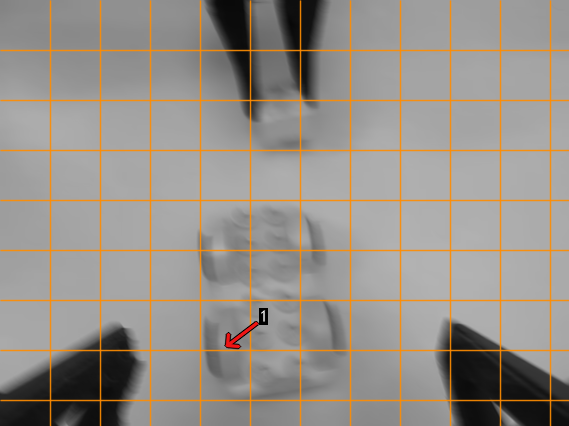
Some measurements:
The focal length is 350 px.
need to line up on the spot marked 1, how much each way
Adjust 26 millimeters to the left and 43 millimeters down.
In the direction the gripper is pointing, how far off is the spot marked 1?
Around 40 millimeters forward.
